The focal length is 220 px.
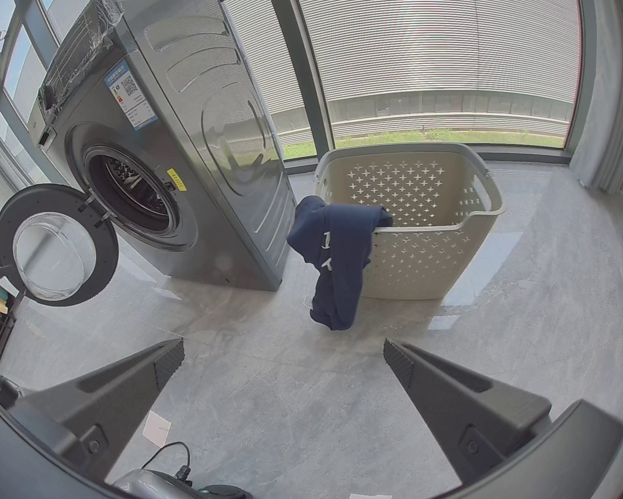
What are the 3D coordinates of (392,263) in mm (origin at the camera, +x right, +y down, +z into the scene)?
(180, 31, 472)

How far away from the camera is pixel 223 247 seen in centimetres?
52.6

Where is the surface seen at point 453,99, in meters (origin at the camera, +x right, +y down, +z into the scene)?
(0.684, -0.667, 0.775)

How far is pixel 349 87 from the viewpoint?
0.775 m

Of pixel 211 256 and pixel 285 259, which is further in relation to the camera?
pixel 285 259

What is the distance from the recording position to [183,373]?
576 millimetres

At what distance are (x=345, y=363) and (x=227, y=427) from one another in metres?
0.372

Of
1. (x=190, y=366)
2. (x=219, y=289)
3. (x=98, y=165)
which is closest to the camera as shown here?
(x=98, y=165)

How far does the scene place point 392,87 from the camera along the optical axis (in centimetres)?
76.4

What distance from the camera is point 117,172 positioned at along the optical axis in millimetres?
485

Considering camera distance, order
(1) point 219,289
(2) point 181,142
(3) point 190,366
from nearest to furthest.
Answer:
(2) point 181,142 → (3) point 190,366 → (1) point 219,289

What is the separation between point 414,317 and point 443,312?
8.6 centimetres

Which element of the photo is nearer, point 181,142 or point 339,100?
point 181,142

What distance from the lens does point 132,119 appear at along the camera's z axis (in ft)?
0.792

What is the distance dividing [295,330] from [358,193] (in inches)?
17.39

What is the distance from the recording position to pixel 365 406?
463mm

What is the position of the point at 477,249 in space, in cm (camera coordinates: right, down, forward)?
(33.8, 0.6, 38.8)

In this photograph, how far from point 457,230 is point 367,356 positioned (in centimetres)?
37.8

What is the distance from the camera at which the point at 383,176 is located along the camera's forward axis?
1.833 ft

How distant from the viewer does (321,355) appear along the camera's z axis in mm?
563

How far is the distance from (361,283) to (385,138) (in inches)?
33.72

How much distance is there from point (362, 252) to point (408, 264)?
153mm
